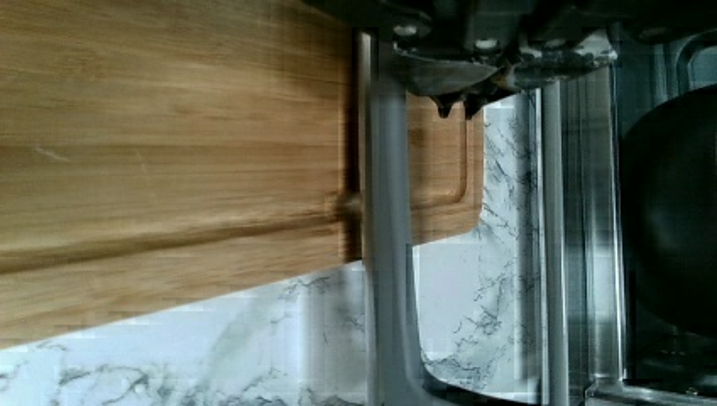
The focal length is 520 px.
is the surface at (498,203) further away than 0.2 m from cam
Reply YES or NO.
=> YES
is the surface at (117,36) further away than 0.05 m from cam
Reply YES or NO.
=> YES
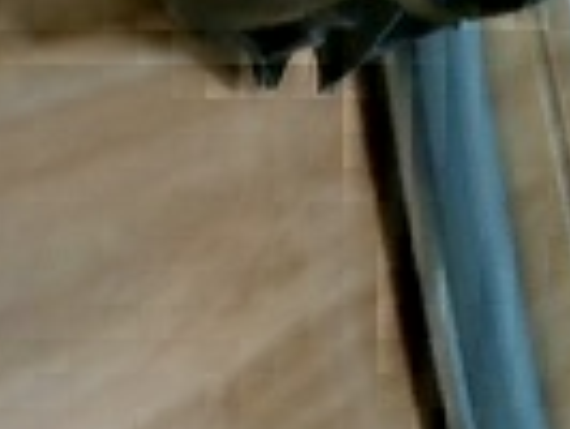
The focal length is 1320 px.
is the surface at (503,62) further away than 0.5 m from cam
Reply YES or NO.
=> NO
is the surface at (499,250) further away than 0.09 m from cam
Reply YES or NO.
=> YES
